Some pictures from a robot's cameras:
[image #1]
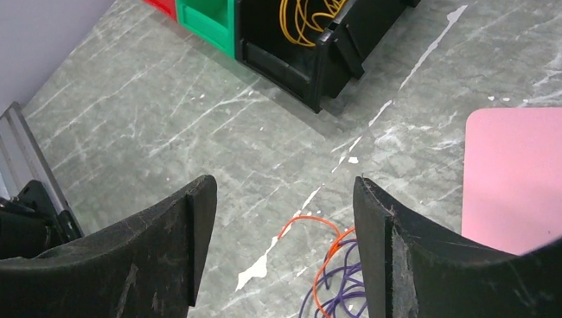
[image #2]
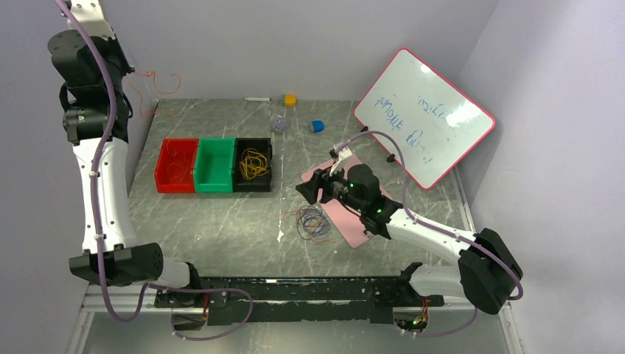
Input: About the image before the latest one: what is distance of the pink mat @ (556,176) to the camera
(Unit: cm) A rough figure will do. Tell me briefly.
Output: Roughly 25 cm from the viewpoint.
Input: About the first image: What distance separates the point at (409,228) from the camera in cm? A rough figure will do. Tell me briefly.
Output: Roughly 9 cm.
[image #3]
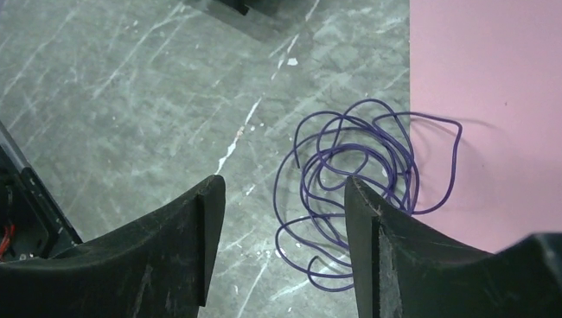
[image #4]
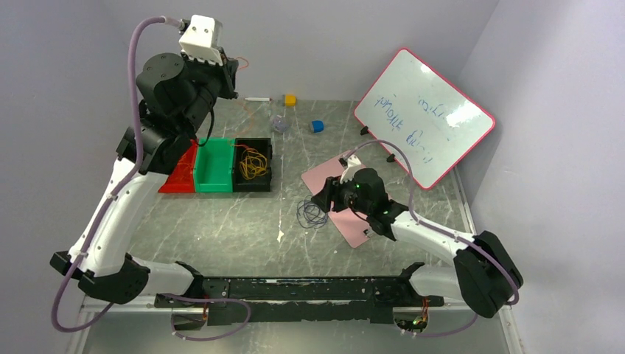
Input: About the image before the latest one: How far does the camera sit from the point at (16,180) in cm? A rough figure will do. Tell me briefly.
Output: Estimated at 45 cm.
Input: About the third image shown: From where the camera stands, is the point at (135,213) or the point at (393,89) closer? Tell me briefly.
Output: The point at (393,89) is in front.
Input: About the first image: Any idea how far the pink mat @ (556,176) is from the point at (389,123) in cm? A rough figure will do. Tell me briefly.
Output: I get 13 cm.
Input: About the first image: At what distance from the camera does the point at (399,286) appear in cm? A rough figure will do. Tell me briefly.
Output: Depth: 8 cm.
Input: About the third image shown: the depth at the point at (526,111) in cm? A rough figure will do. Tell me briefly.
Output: 20 cm or so.
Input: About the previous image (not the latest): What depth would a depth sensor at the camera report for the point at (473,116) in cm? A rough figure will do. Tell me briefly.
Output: It's roughly 21 cm from the lens.
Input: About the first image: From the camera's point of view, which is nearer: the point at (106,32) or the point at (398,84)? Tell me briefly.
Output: Going with the point at (398,84).
